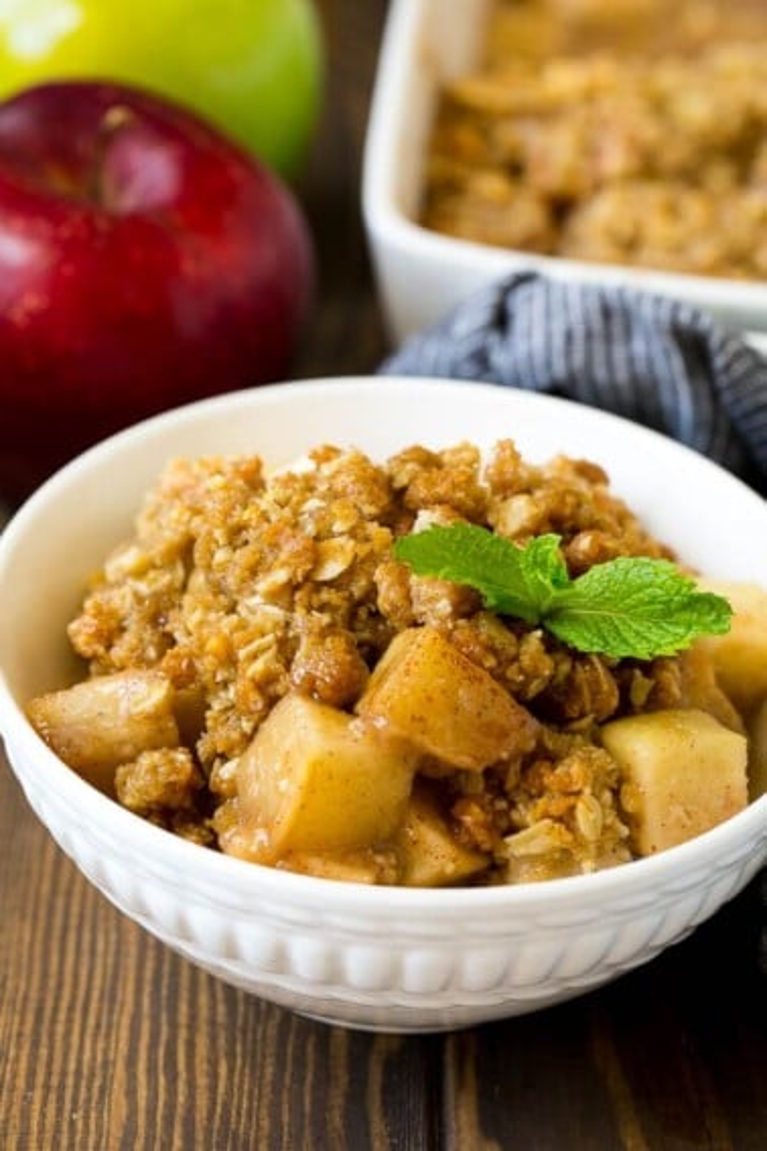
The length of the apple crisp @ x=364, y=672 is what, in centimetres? 11.0
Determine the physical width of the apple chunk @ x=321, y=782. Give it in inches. 1.1
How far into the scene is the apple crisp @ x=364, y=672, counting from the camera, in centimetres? 42.3
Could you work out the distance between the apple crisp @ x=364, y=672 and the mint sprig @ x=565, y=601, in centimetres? 3.6
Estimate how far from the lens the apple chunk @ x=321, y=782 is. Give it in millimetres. 403
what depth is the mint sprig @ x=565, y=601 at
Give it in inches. 16.9
